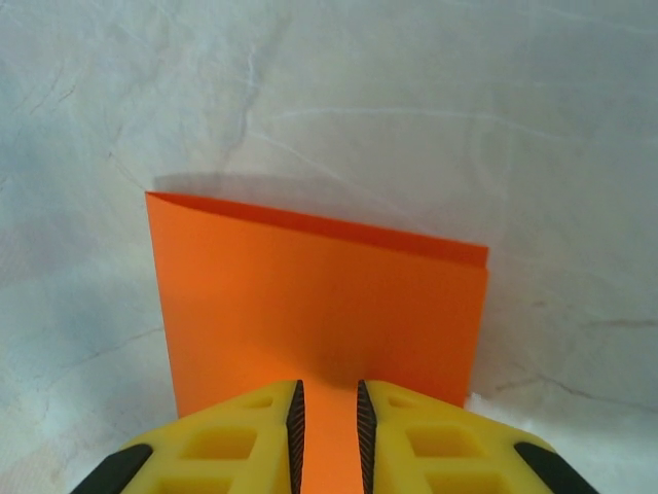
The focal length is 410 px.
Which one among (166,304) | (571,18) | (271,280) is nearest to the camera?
(571,18)

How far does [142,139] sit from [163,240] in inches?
1.22

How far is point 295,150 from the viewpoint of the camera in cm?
9.7

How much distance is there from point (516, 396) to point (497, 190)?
47 mm

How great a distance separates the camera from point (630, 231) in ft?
0.23

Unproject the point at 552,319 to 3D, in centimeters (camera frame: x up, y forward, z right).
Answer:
(-1.4, 8.2, 4.7)

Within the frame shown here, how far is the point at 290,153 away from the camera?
0.322 ft

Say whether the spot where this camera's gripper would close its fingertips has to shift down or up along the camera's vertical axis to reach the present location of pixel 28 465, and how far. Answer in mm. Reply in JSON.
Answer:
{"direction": "down", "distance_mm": 106}

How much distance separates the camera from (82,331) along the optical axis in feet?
0.57

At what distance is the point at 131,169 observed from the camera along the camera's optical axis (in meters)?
0.13

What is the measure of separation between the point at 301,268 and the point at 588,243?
6.3 cm

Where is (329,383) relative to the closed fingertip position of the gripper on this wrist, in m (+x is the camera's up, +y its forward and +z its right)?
(-0.002, 0.019, 0.000)

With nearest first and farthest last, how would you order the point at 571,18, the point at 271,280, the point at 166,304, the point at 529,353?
the point at 571,18
the point at 529,353
the point at 271,280
the point at 166,304

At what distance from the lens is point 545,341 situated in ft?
0.27

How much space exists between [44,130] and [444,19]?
0.14 m

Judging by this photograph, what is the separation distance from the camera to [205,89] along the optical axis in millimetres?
104

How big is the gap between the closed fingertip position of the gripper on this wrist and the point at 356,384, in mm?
17

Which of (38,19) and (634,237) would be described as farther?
(38,19)

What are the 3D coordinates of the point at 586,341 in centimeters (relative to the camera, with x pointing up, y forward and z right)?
(-1.8, 8.0, 5.2)

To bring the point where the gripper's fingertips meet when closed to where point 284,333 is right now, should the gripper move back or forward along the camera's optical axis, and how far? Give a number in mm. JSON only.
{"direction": "forward", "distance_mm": 22}

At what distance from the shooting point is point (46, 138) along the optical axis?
5.61 inches

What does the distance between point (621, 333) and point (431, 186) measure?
0.05 m

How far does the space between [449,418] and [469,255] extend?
0.108 feet

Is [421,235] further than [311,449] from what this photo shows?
No

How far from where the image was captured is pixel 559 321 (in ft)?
0.27

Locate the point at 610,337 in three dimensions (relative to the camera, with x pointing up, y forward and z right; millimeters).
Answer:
(-17, 78, 56)

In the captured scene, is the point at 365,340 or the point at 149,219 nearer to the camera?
the point at 365,340
